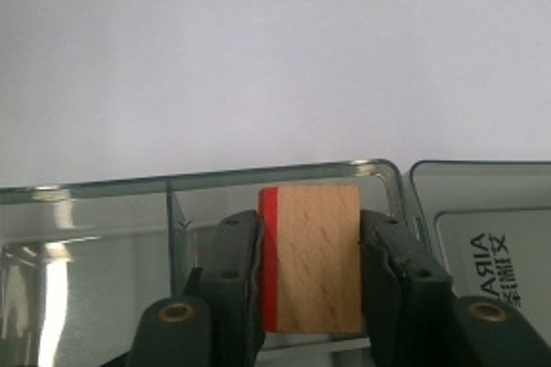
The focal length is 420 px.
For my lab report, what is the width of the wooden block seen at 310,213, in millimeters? ~19 mm
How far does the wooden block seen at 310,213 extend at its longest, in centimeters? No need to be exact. ~3 cm
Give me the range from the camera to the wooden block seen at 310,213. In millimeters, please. ~82 mm
